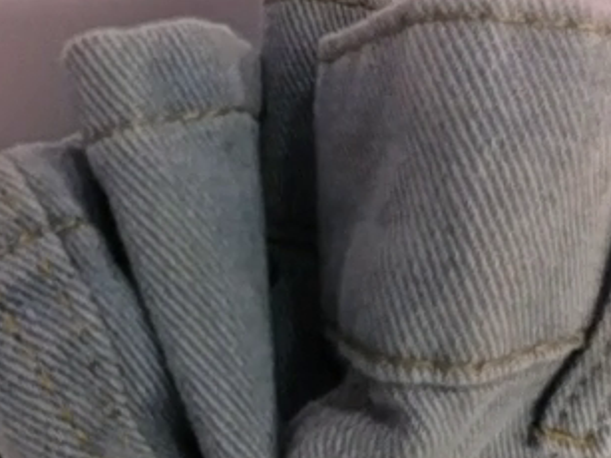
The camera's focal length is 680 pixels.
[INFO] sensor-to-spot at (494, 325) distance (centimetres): 8.4
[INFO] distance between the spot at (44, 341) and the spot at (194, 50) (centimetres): 4.2
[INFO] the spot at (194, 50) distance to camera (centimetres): 8.7
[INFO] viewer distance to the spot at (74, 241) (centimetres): 7.8
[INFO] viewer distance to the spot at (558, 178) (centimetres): 8.1
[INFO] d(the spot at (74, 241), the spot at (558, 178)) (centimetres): 6.0
